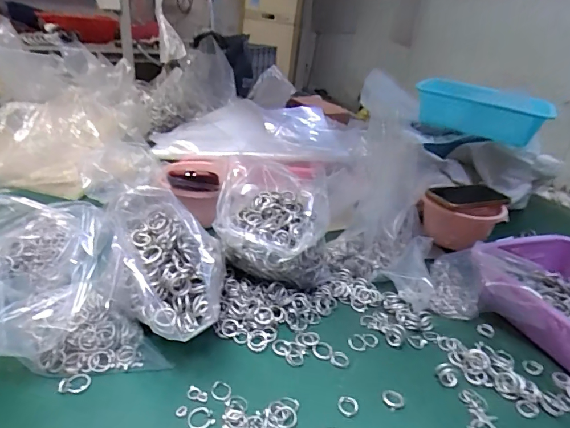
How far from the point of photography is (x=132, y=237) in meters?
0.457

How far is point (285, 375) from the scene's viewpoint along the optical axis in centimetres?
45.2

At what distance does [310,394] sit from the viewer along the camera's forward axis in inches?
17.07

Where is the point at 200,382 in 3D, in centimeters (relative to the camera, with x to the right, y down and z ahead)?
(-9.1, 18.1, 43.3)

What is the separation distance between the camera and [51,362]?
425mm

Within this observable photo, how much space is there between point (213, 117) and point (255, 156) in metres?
0.203

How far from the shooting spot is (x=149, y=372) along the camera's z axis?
0.437 meters

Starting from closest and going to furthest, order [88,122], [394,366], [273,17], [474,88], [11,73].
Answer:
1. [394,366]
2. [474,88]
3. [88,122]
4. [11,73]
5. [273,17]

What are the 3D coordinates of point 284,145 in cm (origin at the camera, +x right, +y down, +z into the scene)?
(-0.2, -14.8, 86.4)

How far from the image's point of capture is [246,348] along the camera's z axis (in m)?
0.485

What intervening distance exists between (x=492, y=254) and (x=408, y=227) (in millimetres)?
217

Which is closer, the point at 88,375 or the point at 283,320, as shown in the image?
the point at 88,375

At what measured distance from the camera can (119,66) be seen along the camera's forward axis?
116.8 centimetres

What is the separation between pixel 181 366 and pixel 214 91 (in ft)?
2.981

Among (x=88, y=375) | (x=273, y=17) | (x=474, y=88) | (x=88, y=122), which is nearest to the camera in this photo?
(x=88, y=375)

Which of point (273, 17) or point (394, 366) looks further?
point (273, 17)

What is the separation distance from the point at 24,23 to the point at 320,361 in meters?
2.694

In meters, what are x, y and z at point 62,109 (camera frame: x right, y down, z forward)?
(-0.486, -0.229, 0.877)

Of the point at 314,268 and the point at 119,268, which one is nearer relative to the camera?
the point at 119,268

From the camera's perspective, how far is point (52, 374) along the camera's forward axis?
0.419m

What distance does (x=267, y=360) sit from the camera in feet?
1.545

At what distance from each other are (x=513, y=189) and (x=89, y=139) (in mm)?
924

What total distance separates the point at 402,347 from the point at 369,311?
0.070 m
